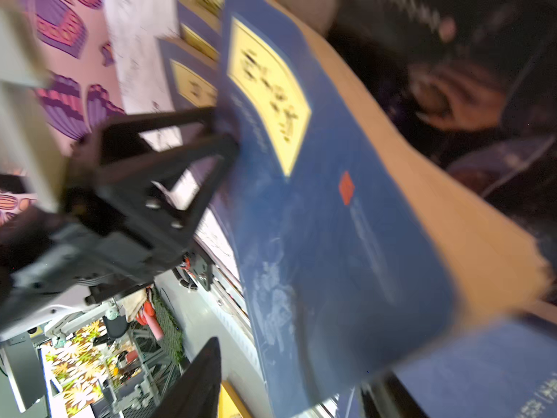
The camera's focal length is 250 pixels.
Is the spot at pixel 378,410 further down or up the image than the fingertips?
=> Down
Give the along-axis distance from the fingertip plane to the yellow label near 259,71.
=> 0.086 metres
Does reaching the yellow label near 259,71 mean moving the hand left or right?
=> Left
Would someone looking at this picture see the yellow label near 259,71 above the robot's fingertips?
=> Yes
